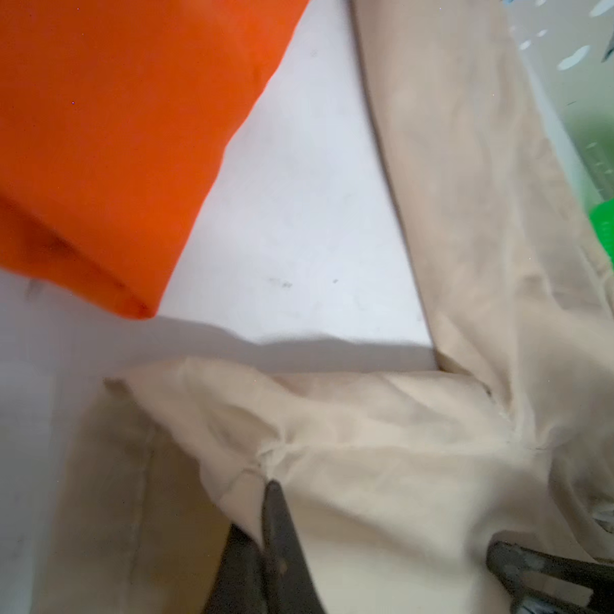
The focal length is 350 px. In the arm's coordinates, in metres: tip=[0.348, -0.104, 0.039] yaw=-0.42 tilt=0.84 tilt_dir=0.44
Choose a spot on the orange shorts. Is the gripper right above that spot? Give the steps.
Orange shorts: pixel (9, 133)
Spot straight below the gripper: (206, 470)
Error right in the image ≈ -0.061 m
Error up in the image ≈ 0.073 m
Image right, in the arm's axes = (cos(yaw), sin(yaw)) = (cos(-0.42), sin(-0.42)) = (0.913, -0.408)
Image up, in the arm's axes = (-sin(yaw), cos(yaw)) = (0.408, 0.913)
Move = error right * image right + error up * image up = -0.061 * (0.913, -0.408) + 0.073 * (0.408, 0.913) = (-0.026, 0.092) m
Target = tip + move = (0.348, -0.104) + (-0.026, 0.092) = (0.322, -0.012) m
Distance to move = sqrt((-0.026)^2 + 0.092^2) = 0.096 m
Lined up (within 0.02 m)? 0.096 >= 0.02, so no
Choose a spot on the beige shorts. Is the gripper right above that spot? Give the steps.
Beige shorts: pixel (461, 266)
Spot straight below the gripper: (206, 470)
Error right in the image ≈ 0.132 m
Error up in the image ≈ 0.078 m
Image right, in the arm's axes = (cos(yaw), sin(yaw)) = (cos(-0.42), sin(-0.42)) = (0.913, -0.408)
Image up, in the arm's axes = (-sin(yaw), cos(yaw)) = (0.408, 0.913)
Move = error right * image right + error up * image up = 0.132 * (0.913, -0.408) + 0.078 * (0.408, 0.913) = (0.152, 0.017) m
Target = tip + move = (0.348, -0.104) + (0.152, 0.017) = (0.500, -0.087) m
Distance to move = sqrt(0.152^2 + 0.017^2) = 0.153 m
Lined up (within 0.02 m)? 0.153 >= 0.02, so no
